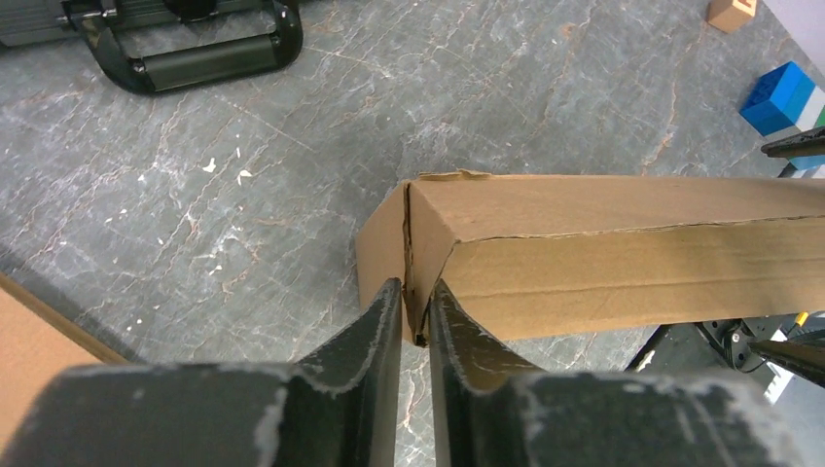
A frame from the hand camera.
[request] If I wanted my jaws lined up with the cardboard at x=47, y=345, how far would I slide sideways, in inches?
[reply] Best guess: 8.6 inches to the left.
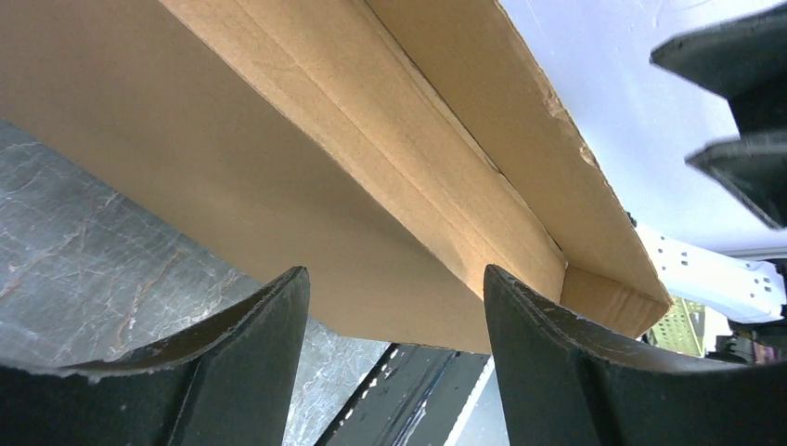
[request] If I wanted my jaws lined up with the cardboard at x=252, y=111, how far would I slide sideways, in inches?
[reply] Best guess: 1.7 inches to the left.
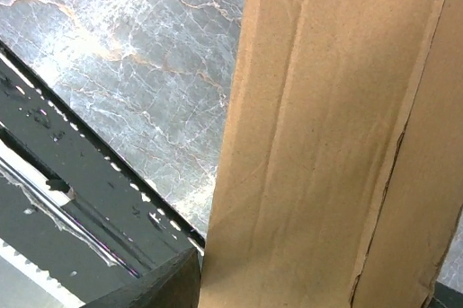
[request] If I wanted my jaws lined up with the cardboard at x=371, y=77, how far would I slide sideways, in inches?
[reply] Best guess: 1.0 inches to the right.
